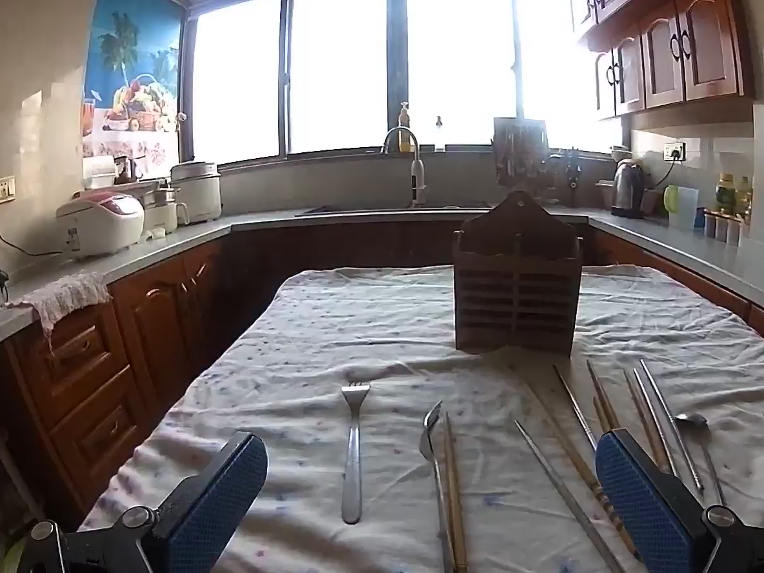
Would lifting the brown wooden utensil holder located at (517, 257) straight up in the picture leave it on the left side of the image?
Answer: no
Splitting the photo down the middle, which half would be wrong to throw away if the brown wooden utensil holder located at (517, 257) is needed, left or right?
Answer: right
